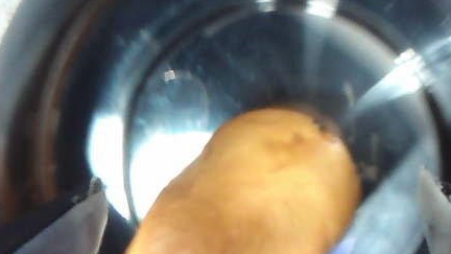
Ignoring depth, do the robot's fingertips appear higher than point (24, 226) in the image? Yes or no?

Yes

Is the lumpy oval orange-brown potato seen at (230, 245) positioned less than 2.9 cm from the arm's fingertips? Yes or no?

Yes

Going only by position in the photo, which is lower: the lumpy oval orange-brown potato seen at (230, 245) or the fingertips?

The lumpy oval orange-brown potato seen at (230, 245)

